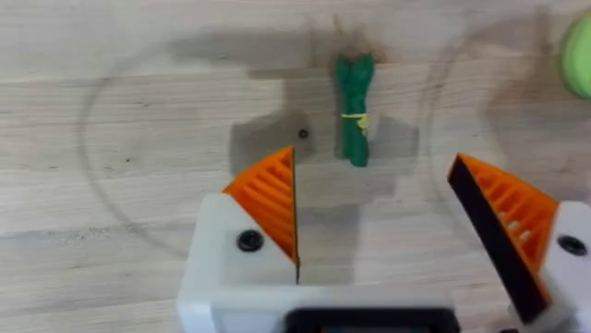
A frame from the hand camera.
est. distance the spot at pixel (226,159) to the vegetable at (352,109) (cm) = 12.9
depth at the vegetable at (352,109) (cm) = 31.1
measured depth of the spot at pixel (291,113) (cm) = 32.7
